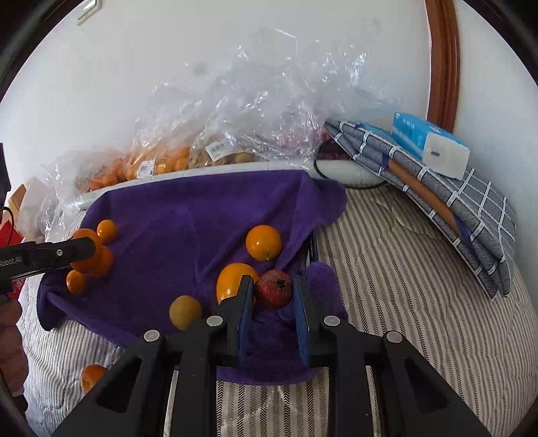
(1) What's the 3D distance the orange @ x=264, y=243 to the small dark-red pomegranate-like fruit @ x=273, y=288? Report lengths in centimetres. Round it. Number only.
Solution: 7
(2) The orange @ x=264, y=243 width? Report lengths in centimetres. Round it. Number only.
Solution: 3
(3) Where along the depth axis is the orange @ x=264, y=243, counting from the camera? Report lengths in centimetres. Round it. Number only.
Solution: 17
